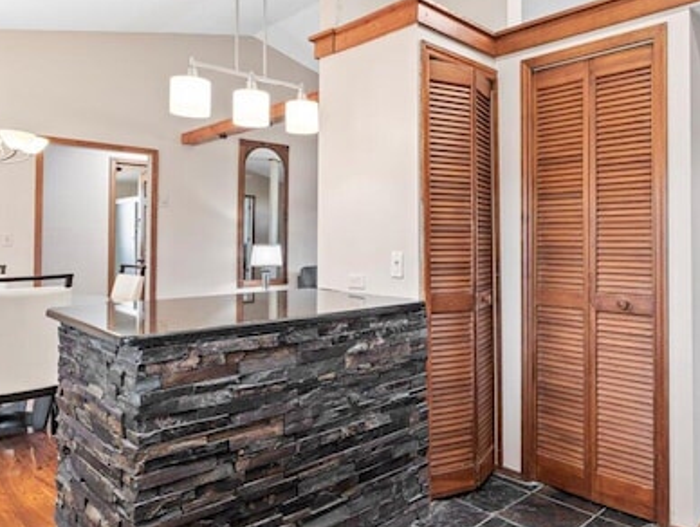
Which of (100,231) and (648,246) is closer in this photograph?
(648,246)

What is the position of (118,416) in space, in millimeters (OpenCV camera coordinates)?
(-657, 436, 1740)

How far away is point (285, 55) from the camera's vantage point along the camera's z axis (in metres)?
7.16

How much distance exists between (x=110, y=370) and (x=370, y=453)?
1.01m

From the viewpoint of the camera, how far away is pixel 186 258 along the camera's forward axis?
6525 mm

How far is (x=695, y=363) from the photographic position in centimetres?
220

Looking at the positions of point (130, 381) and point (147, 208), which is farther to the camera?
point (147, 208)

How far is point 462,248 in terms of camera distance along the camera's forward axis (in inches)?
104

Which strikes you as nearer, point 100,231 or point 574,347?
point 574,347

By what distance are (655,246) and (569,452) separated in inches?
40.8

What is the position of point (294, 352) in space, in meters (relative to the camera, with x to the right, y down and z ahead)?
(-0.18, 0.30, 2.01)

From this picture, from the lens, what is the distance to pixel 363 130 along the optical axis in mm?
2749

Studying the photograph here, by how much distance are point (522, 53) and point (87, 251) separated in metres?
6.04

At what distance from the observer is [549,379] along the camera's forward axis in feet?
8.82

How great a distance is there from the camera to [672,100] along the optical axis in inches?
86.6

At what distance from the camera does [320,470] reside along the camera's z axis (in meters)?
2.10

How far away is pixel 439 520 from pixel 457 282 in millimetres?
1022

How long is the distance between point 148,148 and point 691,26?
17.3ft

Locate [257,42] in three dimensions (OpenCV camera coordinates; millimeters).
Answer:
(-1064, -2588, 6805)

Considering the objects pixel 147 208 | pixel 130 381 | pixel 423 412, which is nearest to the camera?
pixel 130 381

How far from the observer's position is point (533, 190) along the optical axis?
2.69m

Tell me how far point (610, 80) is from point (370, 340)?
4.99 ft

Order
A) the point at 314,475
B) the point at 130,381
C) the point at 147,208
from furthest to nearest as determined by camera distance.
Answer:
1. the point at 147,208
2. the point at 314,475
3. the point at 130,381
